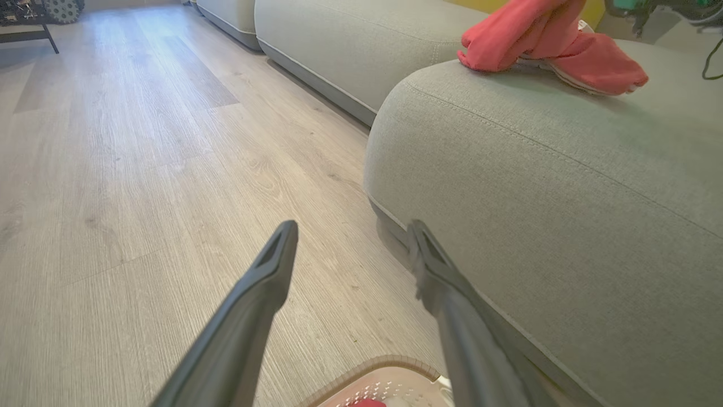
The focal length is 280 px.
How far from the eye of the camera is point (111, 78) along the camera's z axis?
46.14 inches

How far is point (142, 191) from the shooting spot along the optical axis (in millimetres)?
676

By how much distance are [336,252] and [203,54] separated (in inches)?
59.10

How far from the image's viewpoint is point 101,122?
0.90 meters

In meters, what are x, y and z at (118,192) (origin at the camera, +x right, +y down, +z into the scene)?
(-0.595, -0.004, 0.666)

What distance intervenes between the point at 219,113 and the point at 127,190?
445 millimetres

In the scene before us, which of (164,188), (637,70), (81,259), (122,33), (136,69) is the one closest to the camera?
(637,70)

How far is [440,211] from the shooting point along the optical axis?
408 millimetres

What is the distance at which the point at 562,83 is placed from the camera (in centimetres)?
36.8

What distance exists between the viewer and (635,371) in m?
0.27

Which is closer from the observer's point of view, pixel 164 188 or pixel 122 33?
pixel 164 188

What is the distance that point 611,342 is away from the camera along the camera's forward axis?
278mm

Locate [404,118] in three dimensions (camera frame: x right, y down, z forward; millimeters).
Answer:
(70, -116, 426)

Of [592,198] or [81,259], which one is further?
[81,259]

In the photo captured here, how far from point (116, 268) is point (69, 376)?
7.58 inches

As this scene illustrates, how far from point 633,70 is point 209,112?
3.715 feet

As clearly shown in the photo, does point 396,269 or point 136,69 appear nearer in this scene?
point 396,269

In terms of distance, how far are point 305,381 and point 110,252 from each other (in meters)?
0.47

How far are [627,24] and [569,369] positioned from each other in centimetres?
119.5

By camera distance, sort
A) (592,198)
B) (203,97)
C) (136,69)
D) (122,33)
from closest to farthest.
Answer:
(592,198), (203,97), (136,69), (122,33)

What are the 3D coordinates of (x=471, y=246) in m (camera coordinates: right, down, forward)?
(0.157, 0.073, 0.382)

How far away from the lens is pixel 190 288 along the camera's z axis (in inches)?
19.67

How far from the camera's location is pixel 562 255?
0.29 m
